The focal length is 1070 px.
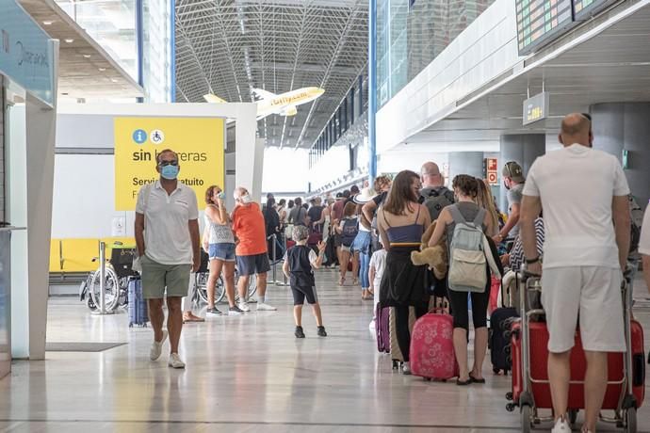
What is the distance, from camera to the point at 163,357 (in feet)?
28.6

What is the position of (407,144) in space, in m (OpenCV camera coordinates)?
(2.16, -1.89, 27.97)

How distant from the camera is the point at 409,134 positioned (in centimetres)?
2448

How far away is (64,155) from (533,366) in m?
11.0

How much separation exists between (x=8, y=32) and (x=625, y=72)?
8.55 metres

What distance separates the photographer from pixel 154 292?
26.3ft

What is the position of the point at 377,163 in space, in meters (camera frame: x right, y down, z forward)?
(1.62, -1.65, 32.97)

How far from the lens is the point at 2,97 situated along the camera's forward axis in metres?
7.89

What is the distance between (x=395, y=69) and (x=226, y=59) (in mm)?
27031

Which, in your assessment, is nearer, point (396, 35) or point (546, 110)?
point (546, 110)

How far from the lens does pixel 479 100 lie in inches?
645

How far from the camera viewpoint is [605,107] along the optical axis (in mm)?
16906

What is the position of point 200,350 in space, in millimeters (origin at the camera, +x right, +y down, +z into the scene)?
(-1078, 1160, 9203)

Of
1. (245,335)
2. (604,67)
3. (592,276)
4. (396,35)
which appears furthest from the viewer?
(396,35)

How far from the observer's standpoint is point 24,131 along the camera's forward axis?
8.55 m

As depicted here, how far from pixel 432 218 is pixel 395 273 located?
1.04m

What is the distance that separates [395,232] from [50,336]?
4.50 meters

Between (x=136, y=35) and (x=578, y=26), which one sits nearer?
(x=578, y=26)

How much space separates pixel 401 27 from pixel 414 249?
17.6 metres

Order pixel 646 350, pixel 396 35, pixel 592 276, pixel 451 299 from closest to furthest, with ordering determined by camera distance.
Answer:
pixel 592 276
pixel 451 299
pixel 646 350
pixel 396 35

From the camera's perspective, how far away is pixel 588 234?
16.1 ft

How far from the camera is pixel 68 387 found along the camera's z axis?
23.1 ft

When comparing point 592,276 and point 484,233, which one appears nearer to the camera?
point 592,276
